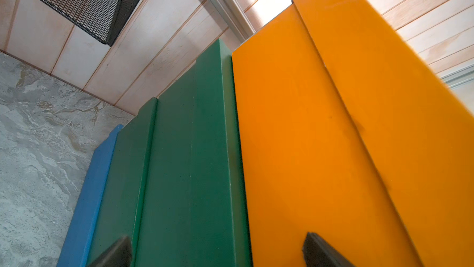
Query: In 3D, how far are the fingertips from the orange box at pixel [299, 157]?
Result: Distance is 6.9 centimetres.
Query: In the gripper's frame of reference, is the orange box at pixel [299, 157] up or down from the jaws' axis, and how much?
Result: It's 2.6 centimetres up.
